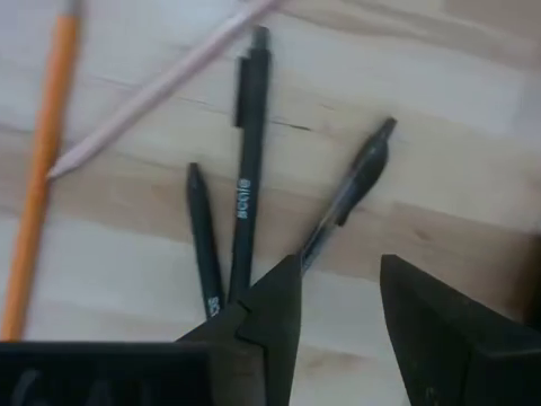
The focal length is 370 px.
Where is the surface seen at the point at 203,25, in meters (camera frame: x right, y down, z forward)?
(-0.028, -0.076, 0.159)

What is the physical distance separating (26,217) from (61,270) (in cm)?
2.9

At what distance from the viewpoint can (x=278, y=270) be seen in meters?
0.09

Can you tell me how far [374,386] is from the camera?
0.20 m

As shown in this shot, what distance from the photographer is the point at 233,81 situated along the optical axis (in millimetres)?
165

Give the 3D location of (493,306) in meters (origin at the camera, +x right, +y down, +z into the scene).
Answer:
(0.122, 0.057, 0.188)

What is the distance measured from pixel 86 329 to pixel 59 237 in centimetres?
4.9

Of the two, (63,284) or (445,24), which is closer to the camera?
(445,24)

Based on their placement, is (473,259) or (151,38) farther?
(473,259)

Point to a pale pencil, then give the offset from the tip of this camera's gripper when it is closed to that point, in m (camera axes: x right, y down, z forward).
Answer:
(159, 91), offset (-0.070, -0.067, 0.057)

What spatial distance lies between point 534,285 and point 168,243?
195 millimetres

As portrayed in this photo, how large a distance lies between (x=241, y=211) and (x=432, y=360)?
0.12 metres

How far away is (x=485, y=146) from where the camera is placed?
16.9 cm

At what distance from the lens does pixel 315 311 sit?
0.19 m

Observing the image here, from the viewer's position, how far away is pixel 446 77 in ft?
0.53

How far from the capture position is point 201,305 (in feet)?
0.62

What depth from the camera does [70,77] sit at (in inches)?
6.49

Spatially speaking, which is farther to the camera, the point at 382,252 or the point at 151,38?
the point at 382,252
